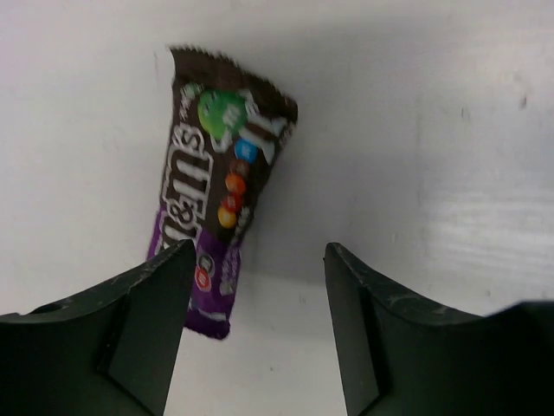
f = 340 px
camera to point [293, 37] distance pls
[millimeters] Roughly is fine.
Approx. 127 millimeters.

camera to the dark purple candy bar at [216, 195] distance pls
[millimeters] Roughly is fine.
Approx. 138 millimeters.

How much larger is the depth of point [286, 152] than that of point [428, 56], in millimeters? Roughly is fine.
Approx. 29 millimeters.

I'm checking: point [201, 221] further than 70 millimeters from the camera? Write 1 for yes and 0 for no.
1

